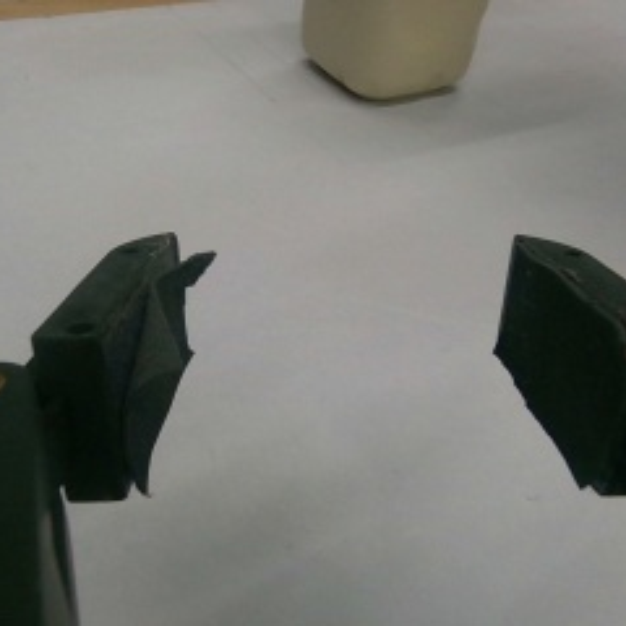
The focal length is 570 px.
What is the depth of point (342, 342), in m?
0.19
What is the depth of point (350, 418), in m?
0.17
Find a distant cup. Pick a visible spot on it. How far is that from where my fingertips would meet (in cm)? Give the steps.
Where the fingertips would meet: pixel (340, 288), depth ≈ 10.8 cm
Distant cup: pixel (395, 45), depth ≈ 28.5 cm
Forward = object depth - fingertip depth = 28.5 - 10.8 = 17.7 cm
Right of the fingertips ≈ 3.5 cm
Down from the fingertips ≈ -13.1 cm
Straight-line distance = √(forward² + right² + down²) = √(17.7² + 3.5² + (-13.1)²) = 22.3 cm
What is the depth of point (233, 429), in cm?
16.3
